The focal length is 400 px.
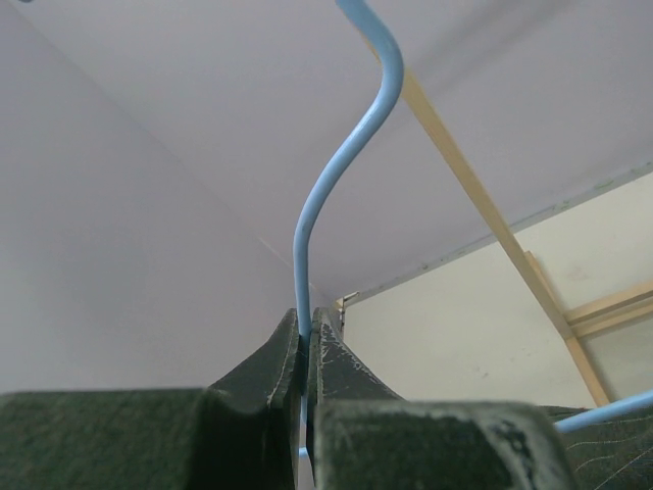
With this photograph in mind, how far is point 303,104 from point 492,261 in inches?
14.35

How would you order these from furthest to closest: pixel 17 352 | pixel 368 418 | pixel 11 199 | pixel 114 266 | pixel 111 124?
pixel 111 124
pixel 114 266
pixel 11 199
pixel 17 352
pixel 368 418

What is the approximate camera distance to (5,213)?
391mm

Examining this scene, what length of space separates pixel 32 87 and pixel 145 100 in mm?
135

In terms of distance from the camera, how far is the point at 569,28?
465 mm

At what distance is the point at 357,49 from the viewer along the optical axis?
507 millimetres

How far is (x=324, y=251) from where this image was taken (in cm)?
72.8

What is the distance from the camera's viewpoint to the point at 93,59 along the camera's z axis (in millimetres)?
538

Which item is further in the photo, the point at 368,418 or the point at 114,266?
the point at 114,266

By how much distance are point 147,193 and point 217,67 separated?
0.647 feet

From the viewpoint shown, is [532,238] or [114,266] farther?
[532,238]

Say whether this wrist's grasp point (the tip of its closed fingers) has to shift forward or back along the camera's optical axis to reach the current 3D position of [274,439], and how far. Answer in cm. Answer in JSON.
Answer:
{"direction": "back", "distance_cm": 9.1}

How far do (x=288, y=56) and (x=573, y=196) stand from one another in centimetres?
46.6

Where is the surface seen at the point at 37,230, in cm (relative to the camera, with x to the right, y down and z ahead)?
(-30.7, -1.9, 40.9)

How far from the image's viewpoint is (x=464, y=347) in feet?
1.766

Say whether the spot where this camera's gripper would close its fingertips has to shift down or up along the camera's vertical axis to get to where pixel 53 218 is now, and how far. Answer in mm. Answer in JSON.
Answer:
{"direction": "up", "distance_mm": 57}

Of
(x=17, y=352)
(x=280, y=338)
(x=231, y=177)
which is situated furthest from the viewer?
(x=231, y=177)

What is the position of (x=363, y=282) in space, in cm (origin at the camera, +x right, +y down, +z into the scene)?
(6.2, 6.5, 76.9)

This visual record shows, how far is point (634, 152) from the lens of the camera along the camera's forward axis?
0.550 meters

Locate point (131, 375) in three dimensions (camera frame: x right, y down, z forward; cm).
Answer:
(-21.6, 13.6, 42.4)

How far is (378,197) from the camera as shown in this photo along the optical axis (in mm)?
644

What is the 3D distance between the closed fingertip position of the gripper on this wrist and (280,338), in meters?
0.040

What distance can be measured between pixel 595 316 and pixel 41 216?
23.66 inches

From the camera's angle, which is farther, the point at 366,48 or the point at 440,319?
the point at 440,319

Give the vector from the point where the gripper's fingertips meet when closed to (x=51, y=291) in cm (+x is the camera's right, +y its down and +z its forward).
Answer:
(-27.4, 1.8, 24.7)

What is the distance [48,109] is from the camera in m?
0.478

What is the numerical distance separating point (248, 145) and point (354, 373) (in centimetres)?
56.9
